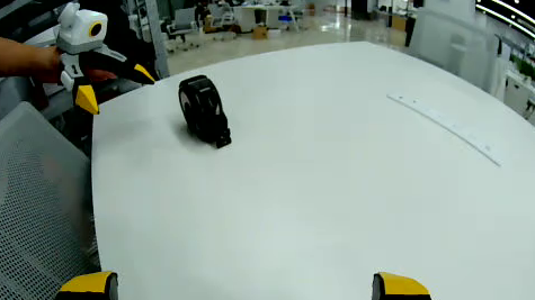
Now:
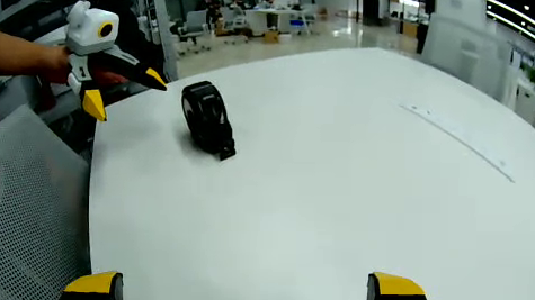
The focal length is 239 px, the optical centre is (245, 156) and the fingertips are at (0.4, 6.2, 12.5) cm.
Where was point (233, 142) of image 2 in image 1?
[229, 131]
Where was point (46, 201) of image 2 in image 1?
[51, 193]
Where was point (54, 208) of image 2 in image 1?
[58, 201]
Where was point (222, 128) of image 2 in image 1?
[218, 119]
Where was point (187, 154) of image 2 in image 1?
[184, 146]
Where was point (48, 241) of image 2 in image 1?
[55, 233]
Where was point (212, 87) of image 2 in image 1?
[208, 80]
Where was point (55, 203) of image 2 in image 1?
[59, 197]
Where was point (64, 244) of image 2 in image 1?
[70, 237]
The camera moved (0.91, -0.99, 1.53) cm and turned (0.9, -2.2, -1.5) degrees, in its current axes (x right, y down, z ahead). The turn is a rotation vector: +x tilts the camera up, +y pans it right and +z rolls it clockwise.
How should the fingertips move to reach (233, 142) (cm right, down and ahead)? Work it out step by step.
In image 1: (229, 131)
Lens distortion: small
Corrected for the turn = (229, 131) rotated by (-0.9, 2.2, 1.5) degrees = (239, 135)
Disparity in y = 135 - 142 = -7 px, too small to triangulate
Depth by eye ≈ 33.2 cm
Right of the camera = (x - centre x) · depth / focal length = (233 - 245) · 33.2 / 239 = -1.7 cm
Down from the camera = (y - centre y) · depth / focal length = (142 - 156) · 33.2 / 239 = -1.9 cm
Offset = (right, down, depth) - fingertips = (-1.7, -1.9, 33.2) - (0.4, 6.2, 12.5) = (-2.1, -8.1, 20.7) cm
Would closing now pinch that exact spot? no
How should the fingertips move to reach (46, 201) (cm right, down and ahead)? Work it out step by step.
In image 1: (51, 193)
Lens distortion: too large to triangulate
Depth by eye ≈ 21.4 cm
Right of the camera ≈ -24.4 cm
Down from the camera ≈ 5.5 cm
Offset = (right, down, depth) - fingertips = (-24.4, 5.5, 21.4) - (0.4, 6.2, 12.5) = (-24.8, -0.7, 8.9) cm
Would closing now pinch that exact spot? no
